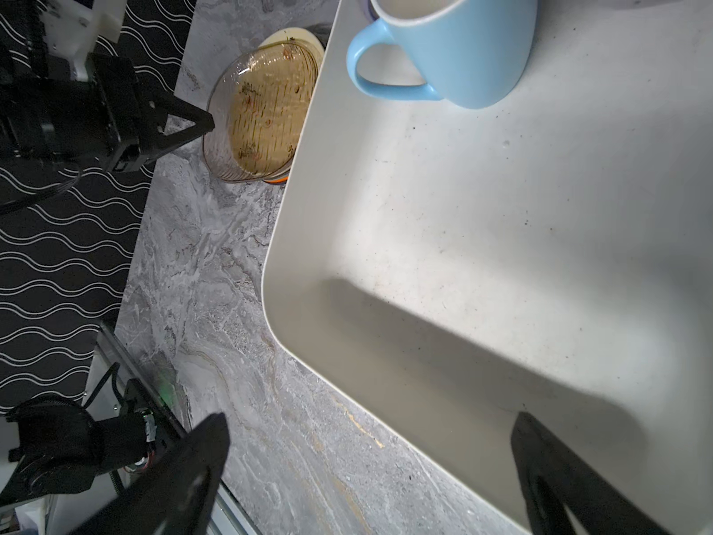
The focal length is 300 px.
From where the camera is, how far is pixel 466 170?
0.226 metres

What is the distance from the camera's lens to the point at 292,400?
314 millimetres

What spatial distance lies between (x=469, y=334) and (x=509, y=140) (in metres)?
0.135

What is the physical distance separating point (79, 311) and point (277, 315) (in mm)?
616

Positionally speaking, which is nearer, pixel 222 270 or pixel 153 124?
pixel 153 124

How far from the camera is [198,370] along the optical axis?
42.0 centimetres

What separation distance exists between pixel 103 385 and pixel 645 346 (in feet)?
2.516

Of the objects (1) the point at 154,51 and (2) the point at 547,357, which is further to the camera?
(1) the point at 154,51

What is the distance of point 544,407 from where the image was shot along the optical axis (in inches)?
7.23

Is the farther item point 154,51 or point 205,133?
point 154,51

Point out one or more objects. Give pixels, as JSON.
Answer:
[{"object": "orange plate", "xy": [277, 181]}]

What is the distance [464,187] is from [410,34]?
0.351ft

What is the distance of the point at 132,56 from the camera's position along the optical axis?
0.569 meters

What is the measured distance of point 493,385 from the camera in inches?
7.94

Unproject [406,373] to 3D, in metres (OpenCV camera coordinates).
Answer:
(0.038, 0.075, 0.229)

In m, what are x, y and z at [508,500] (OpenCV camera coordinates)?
(0.068, 0.097, 0.133)

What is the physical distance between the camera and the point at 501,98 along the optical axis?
21.4 cm

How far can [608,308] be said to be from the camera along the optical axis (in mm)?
169
